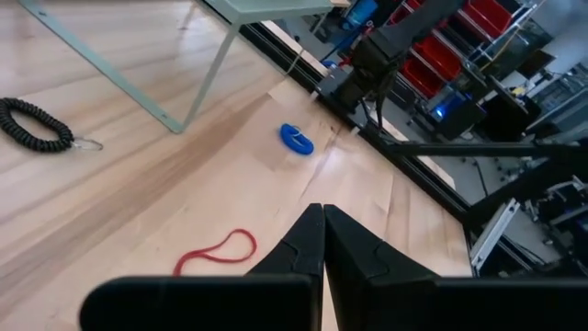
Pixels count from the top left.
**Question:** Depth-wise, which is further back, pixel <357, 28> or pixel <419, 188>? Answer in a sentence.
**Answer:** Pixel <357, 28> is more distant.

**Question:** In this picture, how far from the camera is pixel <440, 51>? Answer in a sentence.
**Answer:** I'd estimate 3.5 meters.

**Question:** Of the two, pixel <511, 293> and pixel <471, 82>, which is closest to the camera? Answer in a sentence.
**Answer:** Pixel <511, 293> sits closer.

